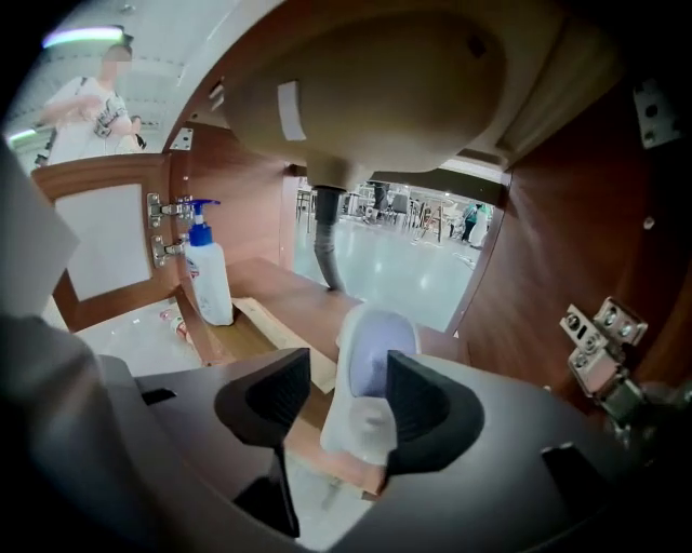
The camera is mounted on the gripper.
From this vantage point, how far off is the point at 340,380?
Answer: 13.6cm
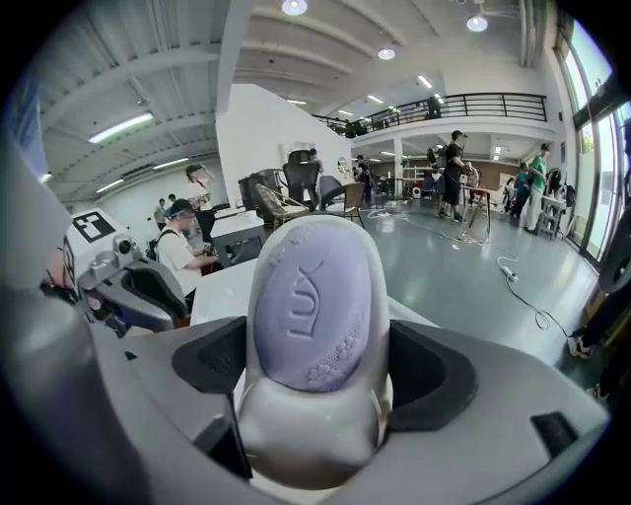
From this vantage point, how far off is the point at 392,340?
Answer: 6.3cm
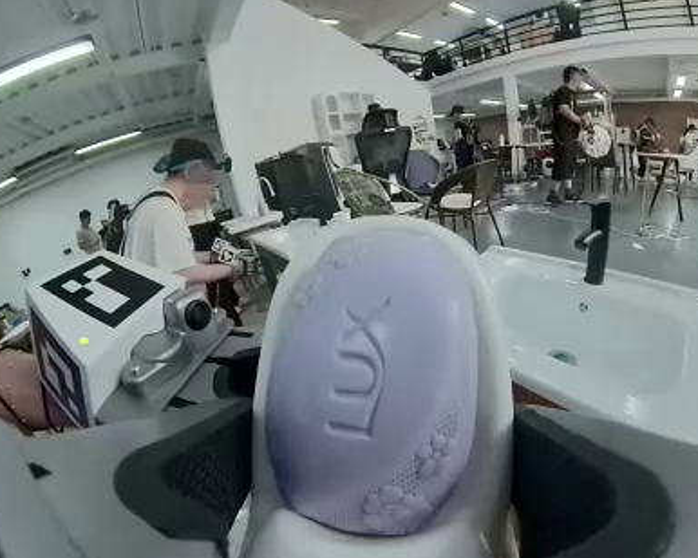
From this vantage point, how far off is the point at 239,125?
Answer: 267.9cm
